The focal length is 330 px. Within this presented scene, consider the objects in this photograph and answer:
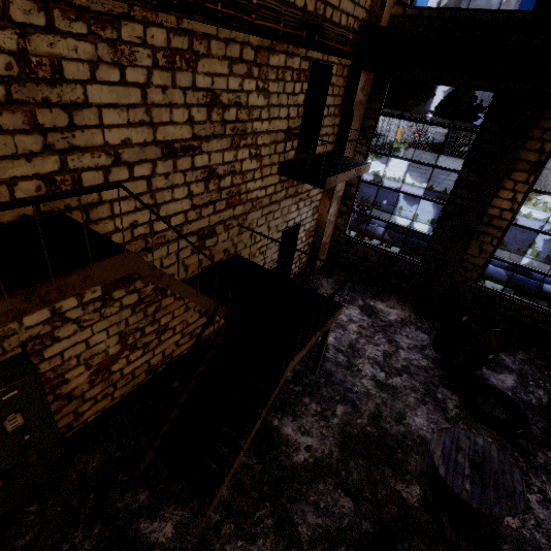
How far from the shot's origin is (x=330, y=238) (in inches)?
508

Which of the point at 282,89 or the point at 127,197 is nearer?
the point at 127,197

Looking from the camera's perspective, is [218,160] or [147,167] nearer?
[147,167]

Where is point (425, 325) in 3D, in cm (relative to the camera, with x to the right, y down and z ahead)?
(476, 161, 1080)

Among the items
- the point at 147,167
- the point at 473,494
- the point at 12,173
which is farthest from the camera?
the point at 473,494

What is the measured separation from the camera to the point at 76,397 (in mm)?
5816

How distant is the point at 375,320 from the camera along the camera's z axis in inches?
421

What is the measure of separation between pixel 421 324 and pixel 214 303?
7704 mm

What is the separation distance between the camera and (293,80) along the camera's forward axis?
7565 mm

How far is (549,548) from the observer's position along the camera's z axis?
582 centimetres

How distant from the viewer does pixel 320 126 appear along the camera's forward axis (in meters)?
9.51

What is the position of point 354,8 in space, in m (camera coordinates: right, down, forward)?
(1.93, -6.62, 8.50)

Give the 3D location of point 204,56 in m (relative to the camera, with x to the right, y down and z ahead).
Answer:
(-1.15, -3.50, 5.32)

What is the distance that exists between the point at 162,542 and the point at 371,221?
47.7 ft

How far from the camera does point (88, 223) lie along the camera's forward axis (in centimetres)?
472

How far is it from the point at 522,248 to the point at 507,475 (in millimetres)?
17242

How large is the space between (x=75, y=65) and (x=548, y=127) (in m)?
10.2

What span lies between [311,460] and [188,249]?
16.0 ft

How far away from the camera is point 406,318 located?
1100 centimetres

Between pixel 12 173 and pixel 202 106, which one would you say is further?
pixel 202 106

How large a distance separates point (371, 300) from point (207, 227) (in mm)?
6905

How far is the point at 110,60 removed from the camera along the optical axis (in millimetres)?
4148

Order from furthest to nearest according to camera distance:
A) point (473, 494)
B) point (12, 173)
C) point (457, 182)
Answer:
point (457, 182), point (473, 494), point (12, 173)
